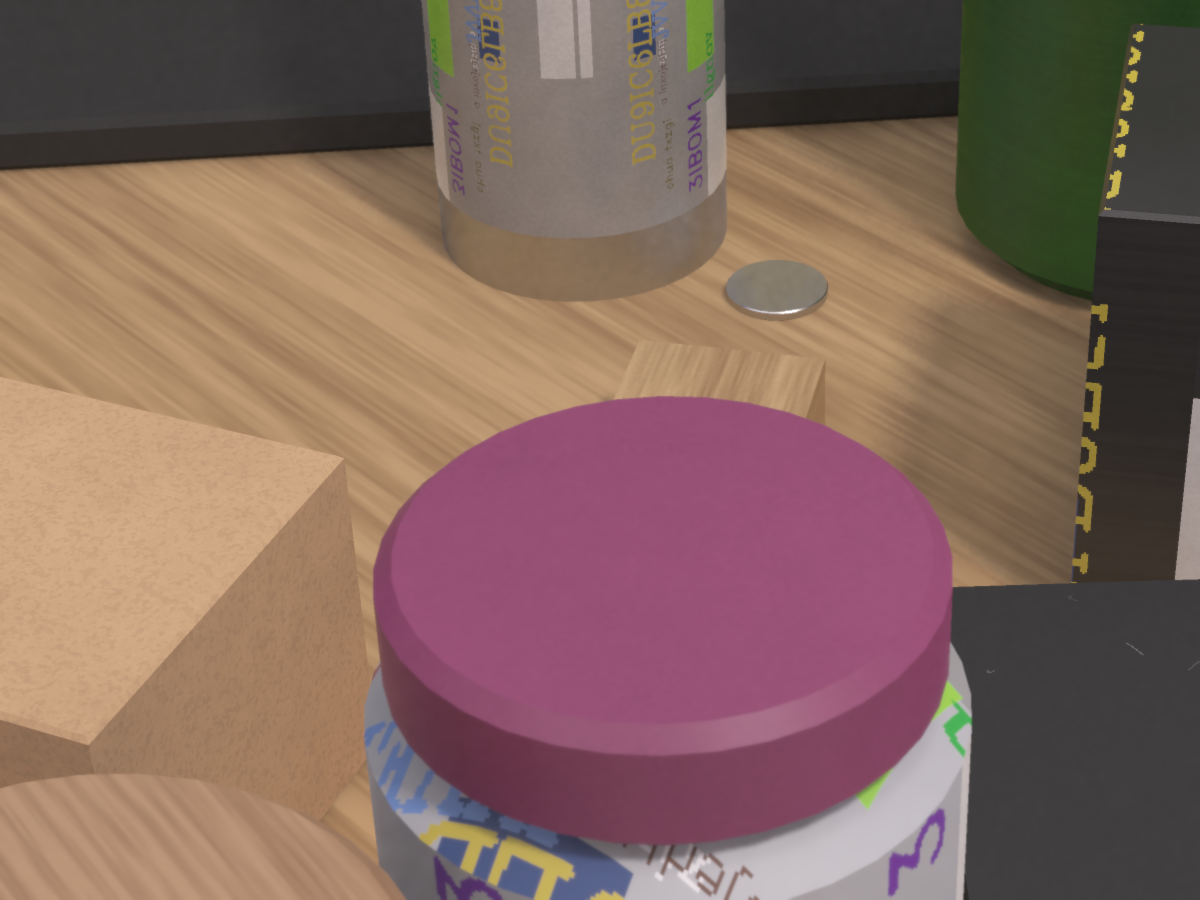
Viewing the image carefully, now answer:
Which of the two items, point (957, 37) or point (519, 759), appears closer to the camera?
point (519, 759)

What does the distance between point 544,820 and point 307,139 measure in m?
0.37

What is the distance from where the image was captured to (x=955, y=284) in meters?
0.55

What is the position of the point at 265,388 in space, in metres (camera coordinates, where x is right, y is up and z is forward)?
(-0.065, 0.012, 0.530)

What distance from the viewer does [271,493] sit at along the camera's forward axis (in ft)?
1.31

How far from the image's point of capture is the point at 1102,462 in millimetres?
440

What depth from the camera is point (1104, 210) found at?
41.4 centimetres

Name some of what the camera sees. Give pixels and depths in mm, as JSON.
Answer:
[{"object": "jar", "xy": [668, 667], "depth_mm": 254}]

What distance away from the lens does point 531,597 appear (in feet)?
0.86

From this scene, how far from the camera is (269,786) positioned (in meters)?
0.41

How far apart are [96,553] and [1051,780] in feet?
0.46

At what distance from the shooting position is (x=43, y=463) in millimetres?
408

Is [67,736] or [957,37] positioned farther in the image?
[957,37]

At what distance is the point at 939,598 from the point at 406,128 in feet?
1.18

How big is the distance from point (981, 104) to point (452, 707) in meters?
0.31

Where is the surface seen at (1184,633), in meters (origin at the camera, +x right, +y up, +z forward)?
(0.079, -0.025, 0.365)

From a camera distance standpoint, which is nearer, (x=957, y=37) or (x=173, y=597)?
(x=173, y=597)

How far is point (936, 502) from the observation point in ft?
1.61
